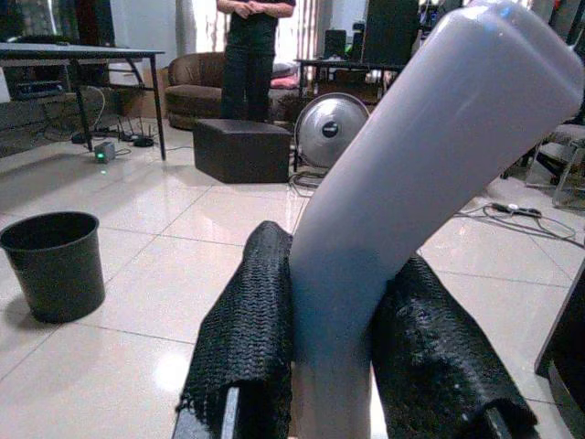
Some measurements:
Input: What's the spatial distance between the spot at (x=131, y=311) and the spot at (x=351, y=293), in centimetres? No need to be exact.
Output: Just about 108 centimetres.
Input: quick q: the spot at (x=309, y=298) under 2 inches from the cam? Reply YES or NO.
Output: NO
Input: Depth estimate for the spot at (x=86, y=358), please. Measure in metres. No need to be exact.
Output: The depth is 0.89 metres.
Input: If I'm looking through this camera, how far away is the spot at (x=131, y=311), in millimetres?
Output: Somewhere near 1019 millimetres.
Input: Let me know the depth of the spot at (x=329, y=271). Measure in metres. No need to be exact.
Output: That's 0.07 metres.
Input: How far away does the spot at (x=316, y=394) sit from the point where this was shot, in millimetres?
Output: Looks like 82 millimetres.
